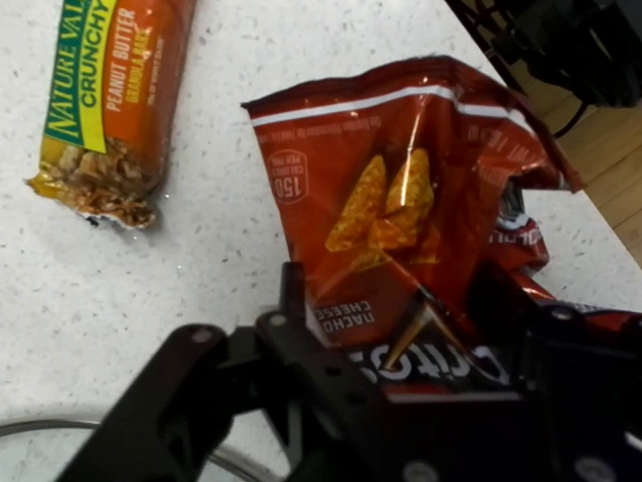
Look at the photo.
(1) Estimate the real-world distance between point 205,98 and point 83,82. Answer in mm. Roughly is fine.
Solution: 46 mm
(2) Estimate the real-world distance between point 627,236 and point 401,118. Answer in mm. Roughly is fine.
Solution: 1281 mm
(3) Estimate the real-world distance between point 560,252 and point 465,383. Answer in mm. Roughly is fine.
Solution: 91 mm
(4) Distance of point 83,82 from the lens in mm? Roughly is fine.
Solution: 168 mm
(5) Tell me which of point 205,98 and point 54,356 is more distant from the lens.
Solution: point 54,356
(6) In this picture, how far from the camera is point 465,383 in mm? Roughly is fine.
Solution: 148 mm
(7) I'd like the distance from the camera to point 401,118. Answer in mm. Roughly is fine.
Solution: 149 mm
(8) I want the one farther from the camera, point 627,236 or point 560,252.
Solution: point 627,236
